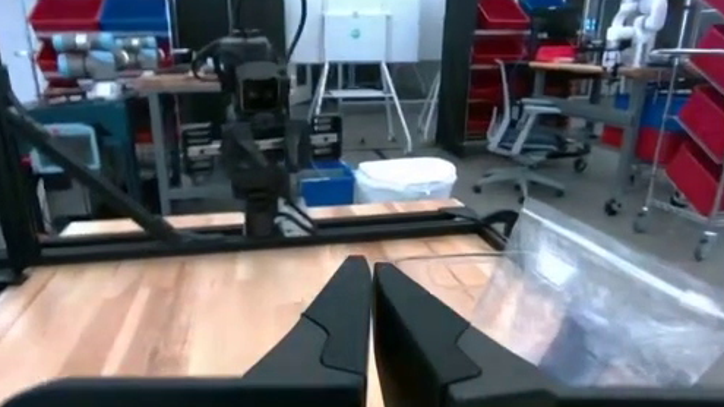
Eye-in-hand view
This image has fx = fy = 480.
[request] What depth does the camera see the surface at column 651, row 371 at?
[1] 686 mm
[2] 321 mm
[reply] [2]
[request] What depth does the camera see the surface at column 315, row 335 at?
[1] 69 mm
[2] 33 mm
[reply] [1]
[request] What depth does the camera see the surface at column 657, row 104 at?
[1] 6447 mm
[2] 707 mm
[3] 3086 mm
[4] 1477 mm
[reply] [3]
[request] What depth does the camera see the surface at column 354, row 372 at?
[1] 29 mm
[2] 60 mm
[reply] [2]
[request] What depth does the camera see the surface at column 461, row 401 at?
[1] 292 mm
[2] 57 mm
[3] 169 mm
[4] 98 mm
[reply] [2]
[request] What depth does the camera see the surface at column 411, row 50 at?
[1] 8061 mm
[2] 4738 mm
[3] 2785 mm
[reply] [2]
